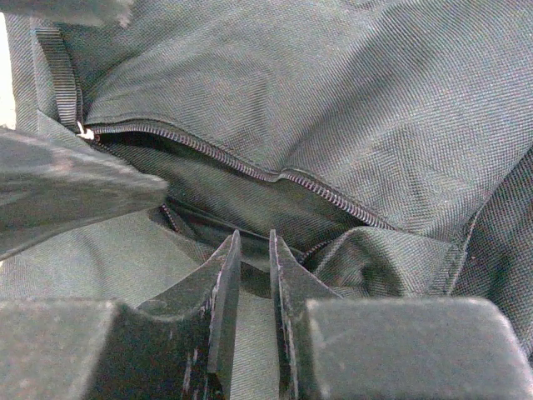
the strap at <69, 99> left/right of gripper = left
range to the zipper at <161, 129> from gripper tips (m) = 0.07
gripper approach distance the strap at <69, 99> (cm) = 5
